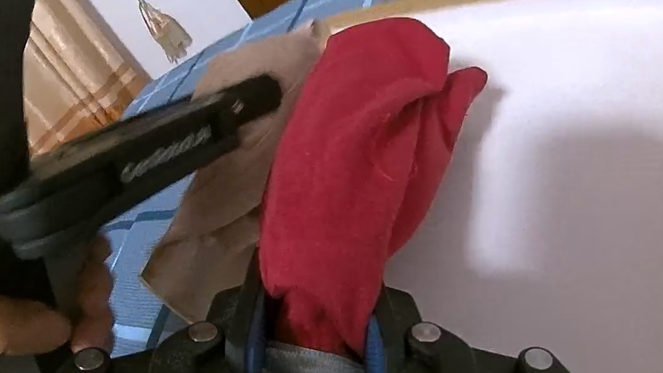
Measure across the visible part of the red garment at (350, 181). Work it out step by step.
True size ≈ 5.3 cm
Edge pixels: (278, 148), (424, 215)
Size in the image = √((424 - 278)² + (215 - 148)²) = 161 px
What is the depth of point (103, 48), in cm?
112.2
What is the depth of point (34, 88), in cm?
110.8
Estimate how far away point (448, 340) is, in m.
0.073
